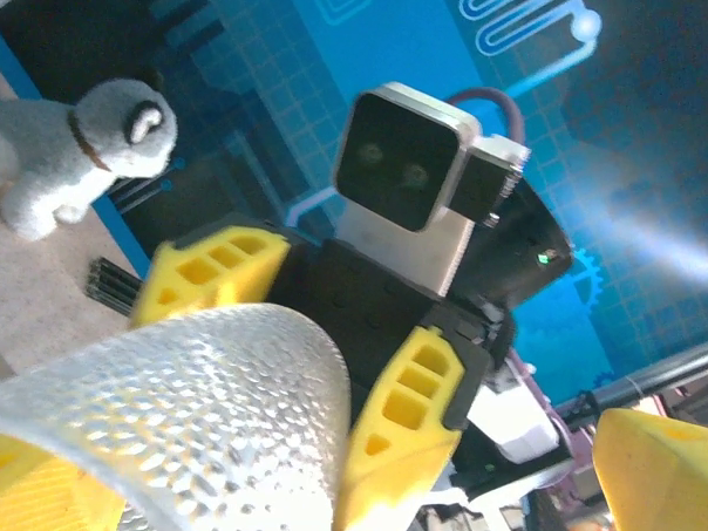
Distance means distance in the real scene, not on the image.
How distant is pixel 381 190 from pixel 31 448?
5.03 inches

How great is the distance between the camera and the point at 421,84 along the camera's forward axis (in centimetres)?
66.9

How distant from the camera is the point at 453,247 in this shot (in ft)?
0.58

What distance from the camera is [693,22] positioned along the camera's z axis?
61.7 cm

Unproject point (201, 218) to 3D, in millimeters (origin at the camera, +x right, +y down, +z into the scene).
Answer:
(-250, -77, 747)

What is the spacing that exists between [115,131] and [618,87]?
67.2 centimetres

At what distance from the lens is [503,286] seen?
244 millimetres

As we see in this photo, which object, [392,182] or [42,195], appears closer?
[392,182]

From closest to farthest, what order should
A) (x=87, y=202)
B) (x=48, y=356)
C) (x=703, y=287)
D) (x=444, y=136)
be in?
1. (x=444, y=136)
2. (x=48, y=356)
3. (x=87, y=202)
4. (x=703, y=287)

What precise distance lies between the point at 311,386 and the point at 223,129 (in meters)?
0.69

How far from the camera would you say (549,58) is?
0.65 metres

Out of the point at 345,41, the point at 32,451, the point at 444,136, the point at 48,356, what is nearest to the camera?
the point at 32,451

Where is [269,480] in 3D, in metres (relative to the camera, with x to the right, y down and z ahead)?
(-0.013, 0.034, 0.071)

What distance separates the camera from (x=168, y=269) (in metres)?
0.14

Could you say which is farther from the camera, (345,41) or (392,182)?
(345,41)

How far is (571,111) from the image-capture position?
66.2cm

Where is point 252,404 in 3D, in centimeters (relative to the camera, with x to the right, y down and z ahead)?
(-1.7, 2.3, 7.7)

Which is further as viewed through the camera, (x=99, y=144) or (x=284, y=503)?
(x=99, y=144)

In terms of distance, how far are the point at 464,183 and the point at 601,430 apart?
93 mm

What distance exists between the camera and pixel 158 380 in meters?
0.07

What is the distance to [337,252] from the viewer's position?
0.18 meters

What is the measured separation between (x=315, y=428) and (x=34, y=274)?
57.8 cm
